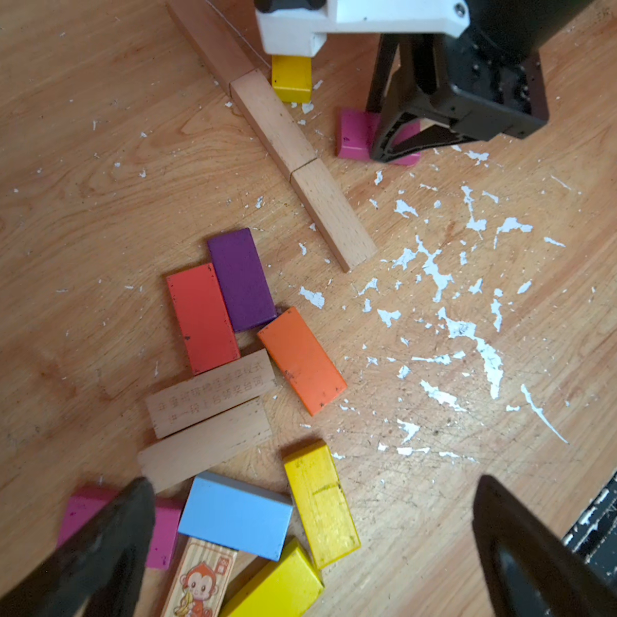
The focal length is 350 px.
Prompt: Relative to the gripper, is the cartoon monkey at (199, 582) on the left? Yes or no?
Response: Yes.

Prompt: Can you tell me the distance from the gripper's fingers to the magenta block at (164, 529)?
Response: 0.147 metres.

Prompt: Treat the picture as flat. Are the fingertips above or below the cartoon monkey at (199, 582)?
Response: Above.

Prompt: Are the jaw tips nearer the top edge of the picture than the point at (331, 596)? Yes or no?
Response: Yes.

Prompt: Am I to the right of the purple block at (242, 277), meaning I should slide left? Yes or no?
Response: Yes.

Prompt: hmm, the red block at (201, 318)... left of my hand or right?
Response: Left.

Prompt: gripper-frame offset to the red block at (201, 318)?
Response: Left: 0.071 metres; down: 0.020 metres; forward: 0.125 metres.

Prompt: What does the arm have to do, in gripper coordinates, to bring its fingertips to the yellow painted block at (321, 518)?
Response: Right: 0.004 metres; down: 0.114 metres; forward: 0.066 metres.

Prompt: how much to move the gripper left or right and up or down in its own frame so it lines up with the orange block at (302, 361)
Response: Left: 0.007 metres; down: 0.045 metres.

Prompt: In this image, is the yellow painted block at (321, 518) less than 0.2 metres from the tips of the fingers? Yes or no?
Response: Yes.

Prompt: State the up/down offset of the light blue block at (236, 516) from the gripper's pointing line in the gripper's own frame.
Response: Down: 0.107 metres.

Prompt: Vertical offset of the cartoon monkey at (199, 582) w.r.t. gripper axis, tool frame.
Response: Down: 0.131 metres.

